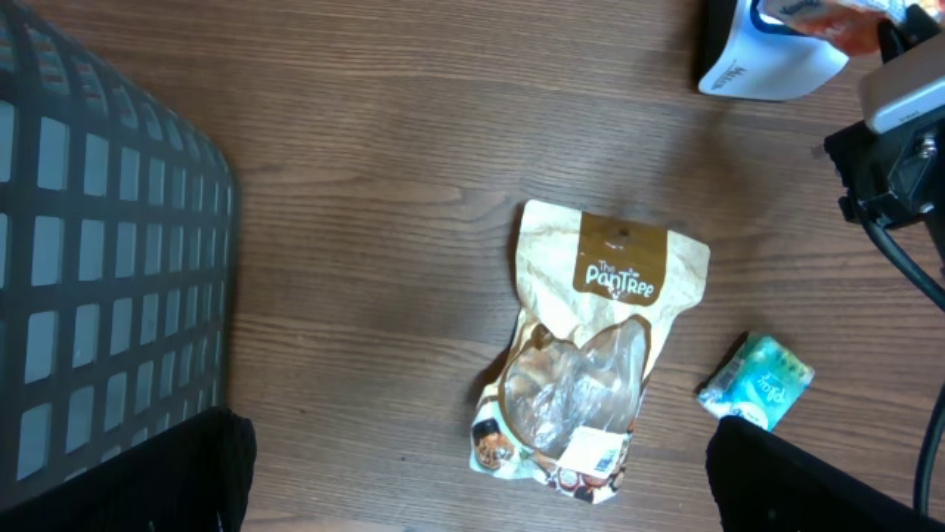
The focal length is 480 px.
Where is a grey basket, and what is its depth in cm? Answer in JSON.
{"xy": [120, 192], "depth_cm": 22.4}
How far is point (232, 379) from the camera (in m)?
0.39
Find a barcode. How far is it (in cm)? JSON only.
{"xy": [606, 463], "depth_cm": 37.3}
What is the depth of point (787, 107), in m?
0.40
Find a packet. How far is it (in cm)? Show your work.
Pixel: (609, 272)
Edge pixels: (556, 489), (620, 220)
Size in the image = √((620 - 556)² + (489 - 220)²) = 277 px
Physical size ≈ 21.4 cm
Distance = focal length × physical size / size in the image = 480 × 21.4 / 277 = 37.1 cm
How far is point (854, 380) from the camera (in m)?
0.40
